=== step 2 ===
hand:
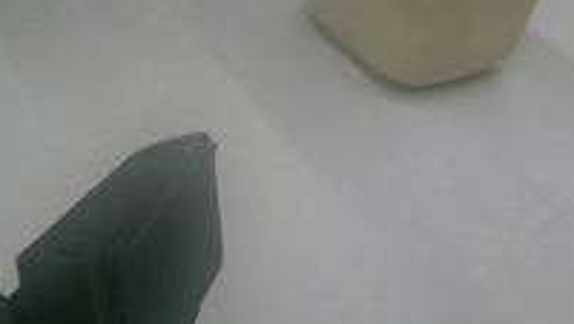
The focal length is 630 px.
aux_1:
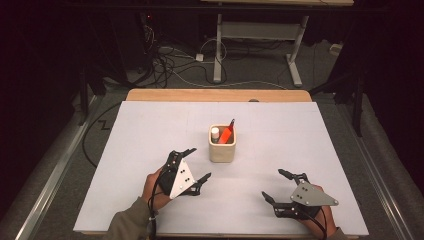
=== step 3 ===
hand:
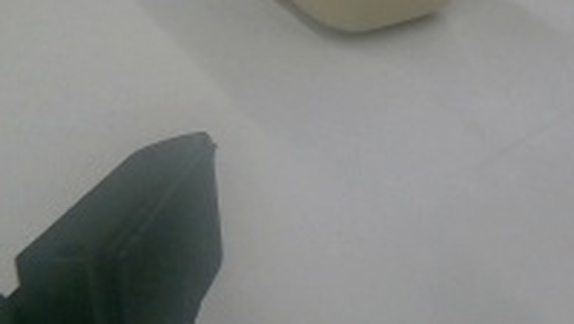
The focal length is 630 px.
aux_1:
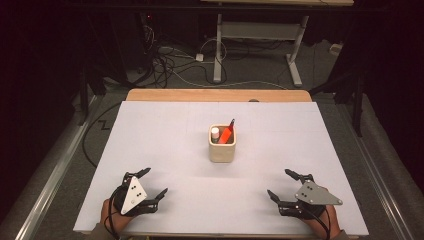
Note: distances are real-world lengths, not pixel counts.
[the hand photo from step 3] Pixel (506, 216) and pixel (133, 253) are 0.15 m apart.
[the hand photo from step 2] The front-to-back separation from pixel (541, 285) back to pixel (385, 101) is 0.06 m.
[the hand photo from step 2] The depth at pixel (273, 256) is 0.18 m.
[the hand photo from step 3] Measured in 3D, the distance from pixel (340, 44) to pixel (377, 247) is 0.11 m.
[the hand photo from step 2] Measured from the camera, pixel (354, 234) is 0.20 m away.
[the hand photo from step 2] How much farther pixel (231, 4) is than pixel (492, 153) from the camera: 0.05 m.
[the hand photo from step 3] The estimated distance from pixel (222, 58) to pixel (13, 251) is 0.10 m.
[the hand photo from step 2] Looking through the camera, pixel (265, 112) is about 0.23 m away.
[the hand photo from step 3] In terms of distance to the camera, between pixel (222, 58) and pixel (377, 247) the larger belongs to pixel (222, 58).
